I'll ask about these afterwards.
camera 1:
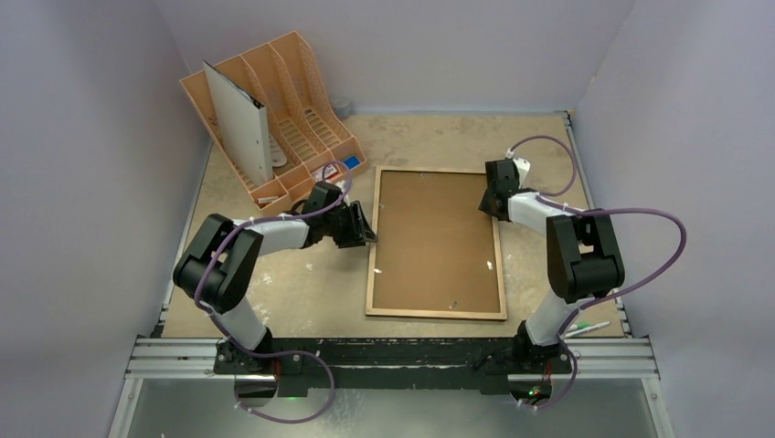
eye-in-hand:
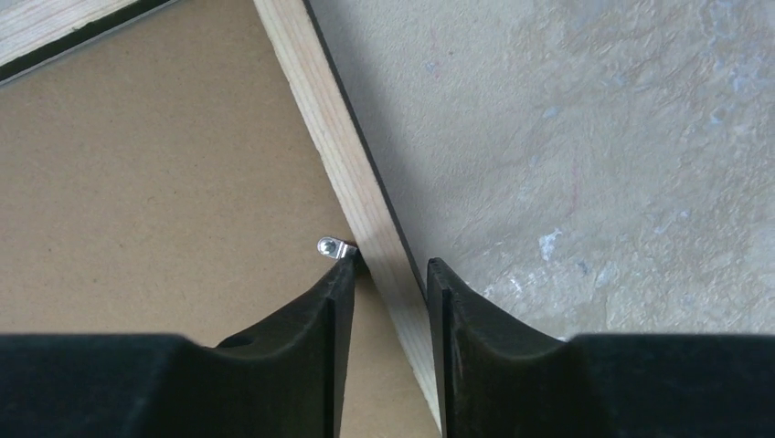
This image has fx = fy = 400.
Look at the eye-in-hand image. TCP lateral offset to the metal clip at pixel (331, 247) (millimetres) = left 24
